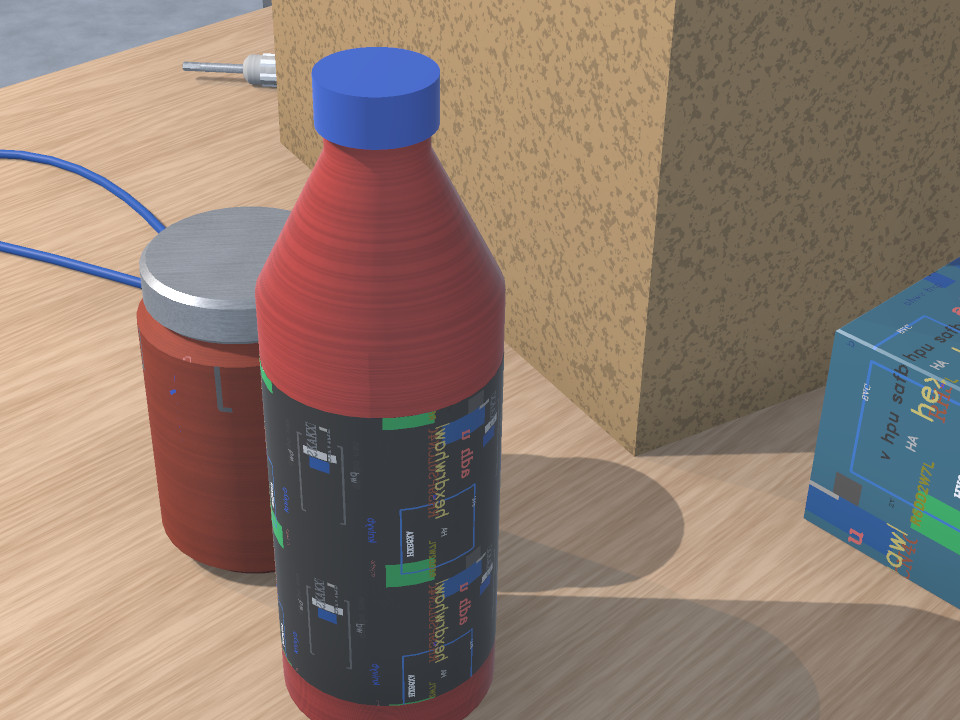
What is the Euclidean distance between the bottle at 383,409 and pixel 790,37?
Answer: 206mm
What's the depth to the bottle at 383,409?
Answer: 372mm
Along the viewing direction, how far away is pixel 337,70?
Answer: 357mm
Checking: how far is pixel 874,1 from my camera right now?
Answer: 502mm
